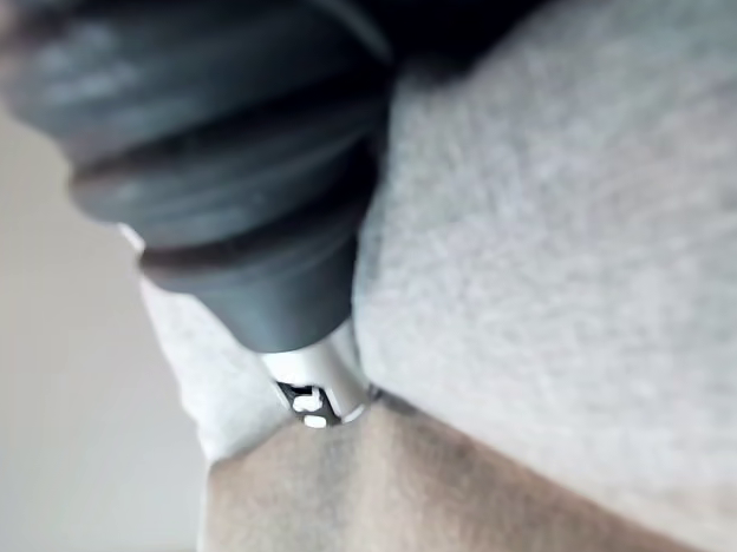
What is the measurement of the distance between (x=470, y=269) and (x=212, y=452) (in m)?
0.102

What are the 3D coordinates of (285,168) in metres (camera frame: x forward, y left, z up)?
(0.056, 0.013, 0.017)

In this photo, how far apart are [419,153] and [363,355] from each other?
5.0 cm

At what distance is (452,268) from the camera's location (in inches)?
2.50

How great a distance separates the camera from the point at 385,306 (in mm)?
77

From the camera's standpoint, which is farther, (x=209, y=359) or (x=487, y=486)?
(x=209, y=359)

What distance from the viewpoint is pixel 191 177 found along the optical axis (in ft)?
0.170

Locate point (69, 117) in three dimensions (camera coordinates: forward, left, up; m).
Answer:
(0.050, 0.042, 0.022)

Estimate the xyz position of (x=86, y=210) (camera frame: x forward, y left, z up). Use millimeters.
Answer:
(62, 49, 12)

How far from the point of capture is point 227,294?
6.7cm

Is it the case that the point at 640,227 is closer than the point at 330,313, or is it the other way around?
the point at 640,227

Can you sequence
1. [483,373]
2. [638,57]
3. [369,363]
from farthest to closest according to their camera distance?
[369,363], [483,373], [638,57]

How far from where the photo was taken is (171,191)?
2.09 inches

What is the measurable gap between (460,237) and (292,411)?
6.5 cm

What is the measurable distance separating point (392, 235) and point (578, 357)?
38mm

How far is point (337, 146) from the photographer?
62 mm

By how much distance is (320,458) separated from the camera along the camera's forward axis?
0.096m

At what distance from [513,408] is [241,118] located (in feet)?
0.213

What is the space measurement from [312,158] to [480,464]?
6.9 centimetres

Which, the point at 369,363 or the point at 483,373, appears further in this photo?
the point at 369,363

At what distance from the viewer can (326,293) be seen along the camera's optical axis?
7.5cm

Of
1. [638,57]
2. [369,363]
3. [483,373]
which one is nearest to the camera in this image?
[638,57]

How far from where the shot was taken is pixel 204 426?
0.107m
